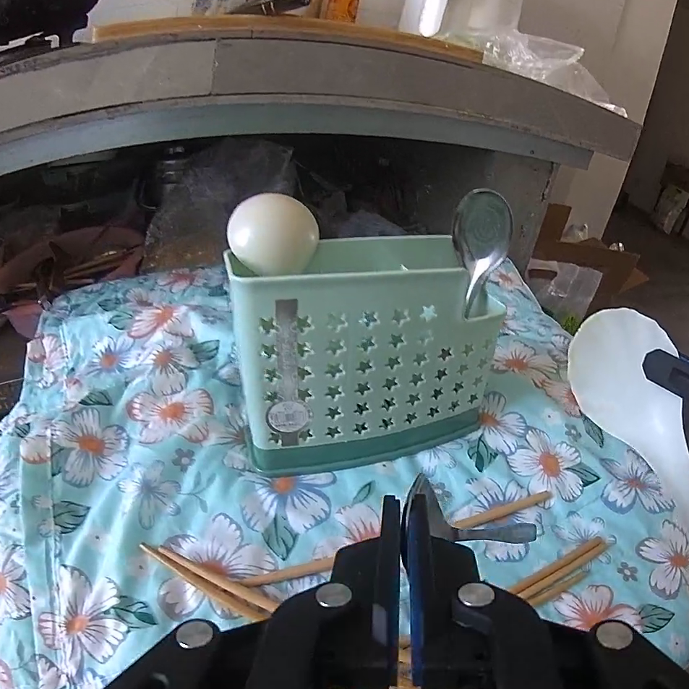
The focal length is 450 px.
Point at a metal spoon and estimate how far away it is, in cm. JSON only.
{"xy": [481, 244], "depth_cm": 29.6}
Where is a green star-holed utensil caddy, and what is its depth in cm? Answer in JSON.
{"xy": [363, 373], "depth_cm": 26.6}
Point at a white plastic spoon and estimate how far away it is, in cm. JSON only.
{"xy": [633, 389], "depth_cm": 22.7}
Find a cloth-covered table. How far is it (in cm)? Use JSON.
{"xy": [113, 461], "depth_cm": 26.4}
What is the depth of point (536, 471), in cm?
33.0
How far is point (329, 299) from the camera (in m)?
0.226
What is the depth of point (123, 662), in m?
0.175
